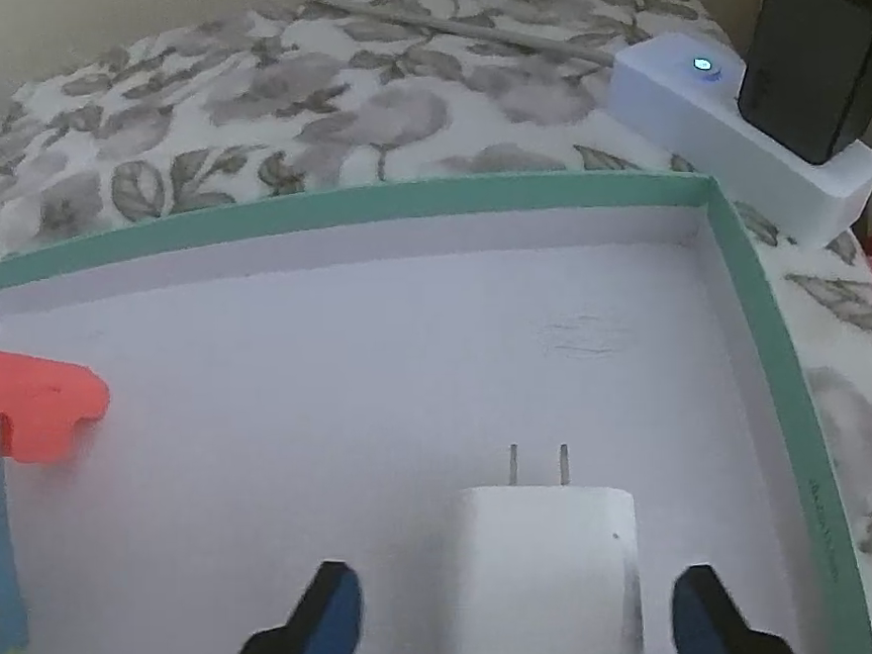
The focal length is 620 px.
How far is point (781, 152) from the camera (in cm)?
19.6
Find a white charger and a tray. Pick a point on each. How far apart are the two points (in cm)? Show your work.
White charger: pixel (545, 582), depth ≈ 12.1 cm
Tray: pixel (778, 349), depth ≈ 15.4 cm
Gap across the image ≈ 8.2 cm
Depth gap = 15.4 − 12.1 = 3.3 cm
Straight-line distance = √(gap across the image² + depth gap²) = √(8.2² + 3.3²) = 8.8 cm
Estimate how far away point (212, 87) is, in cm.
27.4
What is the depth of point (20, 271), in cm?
17.5
